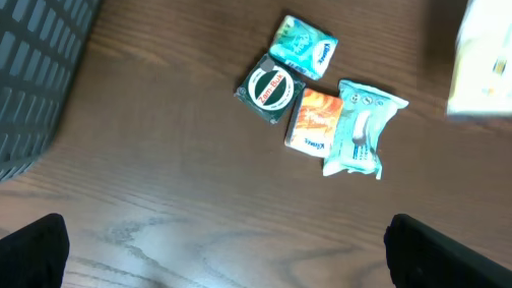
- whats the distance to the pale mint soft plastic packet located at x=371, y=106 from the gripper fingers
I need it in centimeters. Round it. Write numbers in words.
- Thirty-six centimetres
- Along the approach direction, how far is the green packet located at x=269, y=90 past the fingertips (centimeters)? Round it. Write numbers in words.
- Thirty-one centimetres
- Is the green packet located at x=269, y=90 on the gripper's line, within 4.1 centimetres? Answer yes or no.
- No
